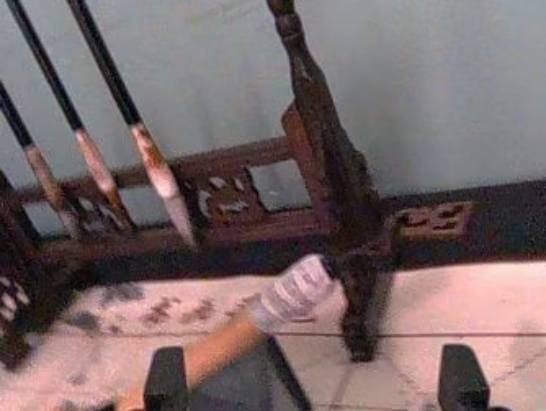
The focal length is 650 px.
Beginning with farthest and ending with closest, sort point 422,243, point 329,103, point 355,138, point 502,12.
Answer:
point 355,138 → point 422,243 → point 502,12 → point 329,103

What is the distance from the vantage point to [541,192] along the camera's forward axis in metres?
0.398

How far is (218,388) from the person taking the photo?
0.248 m

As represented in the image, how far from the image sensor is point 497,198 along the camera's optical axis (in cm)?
40.9

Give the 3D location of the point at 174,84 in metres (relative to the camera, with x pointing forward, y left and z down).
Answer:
(0.485, 0.075, -0.092)

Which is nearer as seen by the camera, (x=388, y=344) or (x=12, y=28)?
(x=388, y=344)

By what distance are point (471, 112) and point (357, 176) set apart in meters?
0.113

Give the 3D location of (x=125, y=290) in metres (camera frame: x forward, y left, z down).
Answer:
(0.480, 0.108, 0.062)

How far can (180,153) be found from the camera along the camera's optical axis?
52.1cm

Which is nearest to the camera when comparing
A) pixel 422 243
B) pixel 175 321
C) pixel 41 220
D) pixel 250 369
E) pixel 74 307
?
pixel 250 369

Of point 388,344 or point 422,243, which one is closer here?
point 388,344

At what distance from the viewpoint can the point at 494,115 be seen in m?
0.403

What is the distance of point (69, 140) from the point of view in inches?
21.88

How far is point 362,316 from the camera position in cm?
32.3

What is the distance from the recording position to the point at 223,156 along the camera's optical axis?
1.152 feet

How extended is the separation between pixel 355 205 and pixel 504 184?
0.465 feet

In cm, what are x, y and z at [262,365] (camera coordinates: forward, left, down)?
(25.3, 0.4, 6.1)

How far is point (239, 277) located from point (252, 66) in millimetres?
147

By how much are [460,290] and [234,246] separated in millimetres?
182

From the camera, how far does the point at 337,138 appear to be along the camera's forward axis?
321 millimetres

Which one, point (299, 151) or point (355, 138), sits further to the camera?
point (355, 138)

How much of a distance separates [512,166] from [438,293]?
120 mm

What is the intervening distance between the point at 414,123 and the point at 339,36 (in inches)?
3.03
